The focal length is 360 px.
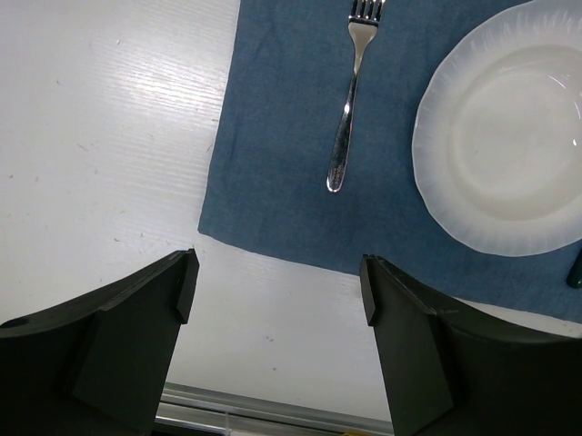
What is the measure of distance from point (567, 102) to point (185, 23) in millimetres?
339

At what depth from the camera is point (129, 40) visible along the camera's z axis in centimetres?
29.9

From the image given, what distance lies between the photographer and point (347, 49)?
11.89 inches

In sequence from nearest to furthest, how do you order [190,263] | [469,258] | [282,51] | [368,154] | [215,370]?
[190,263], [282,51], [368,154], [469,258], [215,370]

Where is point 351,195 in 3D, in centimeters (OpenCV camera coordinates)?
(5.7, -2.4, 33.7)

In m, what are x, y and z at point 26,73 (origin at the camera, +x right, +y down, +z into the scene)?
(-0.228, -0.128, 0.305)

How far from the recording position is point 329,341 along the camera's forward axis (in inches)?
15.48

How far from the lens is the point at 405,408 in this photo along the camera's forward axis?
0.099 meters

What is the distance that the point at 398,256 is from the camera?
1.164 feet

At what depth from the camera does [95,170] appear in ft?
1.086

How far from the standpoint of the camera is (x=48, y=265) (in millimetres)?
359

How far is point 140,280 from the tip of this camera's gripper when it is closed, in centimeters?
5.7

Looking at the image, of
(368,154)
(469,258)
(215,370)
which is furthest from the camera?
(215,370)

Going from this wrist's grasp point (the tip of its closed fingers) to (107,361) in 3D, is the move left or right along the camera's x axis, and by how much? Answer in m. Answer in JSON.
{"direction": "left", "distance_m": 0.038}

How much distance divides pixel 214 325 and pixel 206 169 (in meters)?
0.169

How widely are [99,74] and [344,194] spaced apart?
24.1 centimetres

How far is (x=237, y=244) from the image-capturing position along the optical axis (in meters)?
0.351

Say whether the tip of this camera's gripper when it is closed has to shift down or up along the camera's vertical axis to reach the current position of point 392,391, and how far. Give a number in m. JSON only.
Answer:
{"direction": "down", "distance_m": 0.037}

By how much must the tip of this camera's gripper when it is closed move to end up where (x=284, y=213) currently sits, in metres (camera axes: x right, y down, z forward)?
(-0.001, -0.024, 0.193)

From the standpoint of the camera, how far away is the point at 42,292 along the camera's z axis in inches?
14.54

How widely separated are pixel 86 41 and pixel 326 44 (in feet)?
0.666

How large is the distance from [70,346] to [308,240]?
0.938 ft

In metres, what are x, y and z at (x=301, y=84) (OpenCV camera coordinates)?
(0.009, -0.119, 0.309)

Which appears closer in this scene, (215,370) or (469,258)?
(469,258)

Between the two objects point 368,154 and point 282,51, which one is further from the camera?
point 368,154

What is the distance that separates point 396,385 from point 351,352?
0.308 metres

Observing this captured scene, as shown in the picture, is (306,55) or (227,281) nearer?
(306,55)
